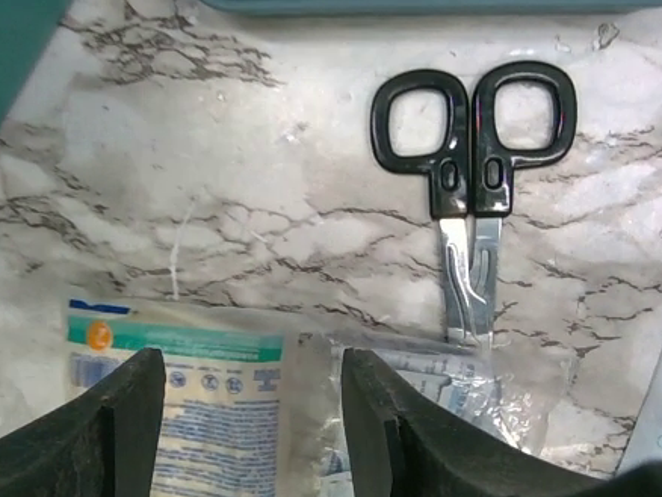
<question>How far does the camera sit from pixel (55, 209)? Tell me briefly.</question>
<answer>Pixel (55, 209) has a depth from the camera of 8.4 inches.</answer>
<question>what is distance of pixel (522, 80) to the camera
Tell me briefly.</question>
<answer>The picture puts pixel (522, 80) at a depth of 7.6 inches.</answer>
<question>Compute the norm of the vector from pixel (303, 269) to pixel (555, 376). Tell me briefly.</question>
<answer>The distance separating pixel (303, 269) and pixel (555, 376) is roughly 3.6 inches.</answer>
